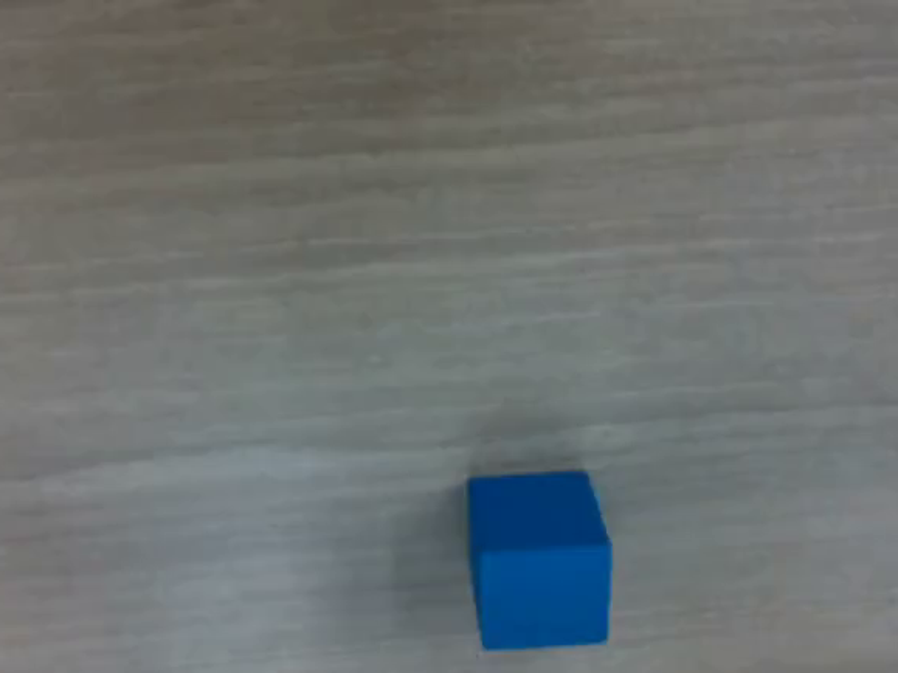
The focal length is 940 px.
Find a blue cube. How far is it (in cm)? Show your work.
Position in the image: (542, 546)
Endpoints: (535, 475), (547, 645)
Size in pixels = √((547 − 535)² + (645 − 475)²) = 170 px
Actual size ≈ 3.4 cm
Depth = focal length × actual size / size in pixels = 940 × 3.4 / 170 = 18.8 cm
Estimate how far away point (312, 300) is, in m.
0.18
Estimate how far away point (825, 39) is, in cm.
16.1
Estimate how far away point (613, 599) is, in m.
0.22
